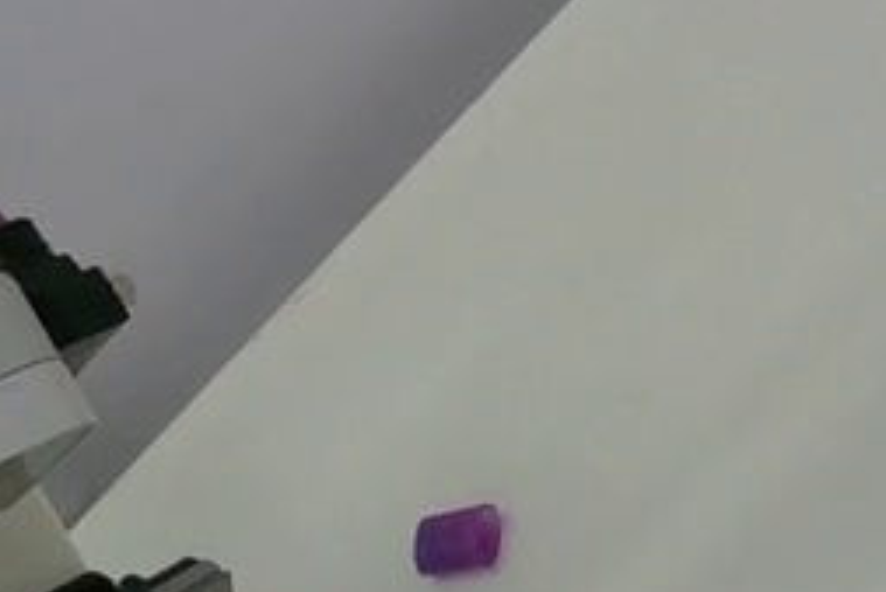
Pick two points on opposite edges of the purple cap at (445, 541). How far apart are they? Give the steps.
Real span ≈ 3.5 cm
Opposite edges: (414, 541), (502, 541)
Span in pixels = 502 - 414 = 88 px
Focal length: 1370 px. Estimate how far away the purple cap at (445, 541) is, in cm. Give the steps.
Distance = focal length × real span / span in pixels = 1370 × 3.5 / 88 = 54.5 cm
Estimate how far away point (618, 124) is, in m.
0.620
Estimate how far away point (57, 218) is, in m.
0.699
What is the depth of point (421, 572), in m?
0.541
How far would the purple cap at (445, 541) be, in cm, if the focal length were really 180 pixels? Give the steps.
Distance = focal length × real span / span in pixels = 180 × 3.5 / 88 = 7.2 cm
